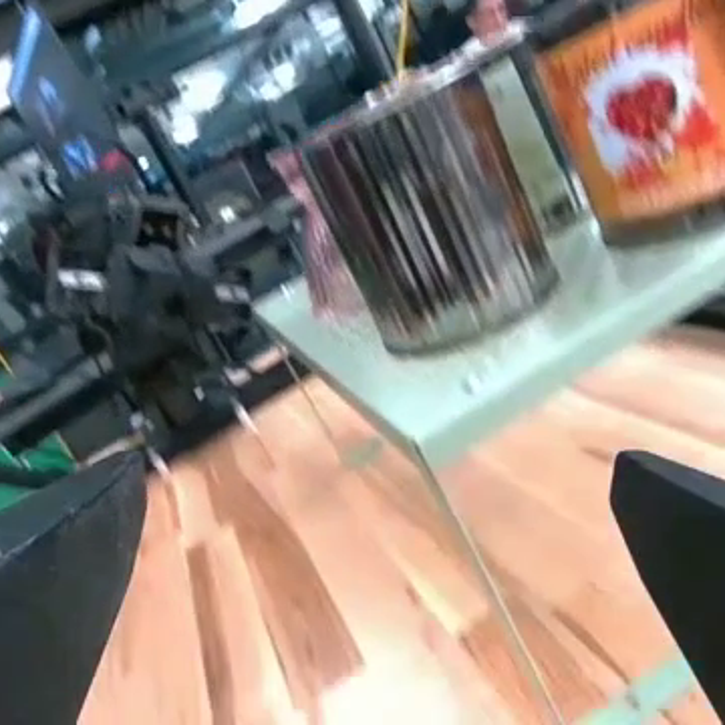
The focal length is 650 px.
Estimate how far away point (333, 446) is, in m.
0.580
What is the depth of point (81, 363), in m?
1.188
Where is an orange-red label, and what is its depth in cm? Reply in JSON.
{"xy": [661, 91], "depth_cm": 21.1}
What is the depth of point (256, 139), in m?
3.595
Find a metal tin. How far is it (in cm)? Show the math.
Position in the image: (436, 218)
Edge pixels: (400, 84), (506, 323)
Size in the image = √((506 - 400)² + (323 - 84)²) = 261 px
Real size ≈ 9.2 cm
Distance from the camera = focal length × real size / size in the image = 650 × 9.2 / 261 = 22.9 cm
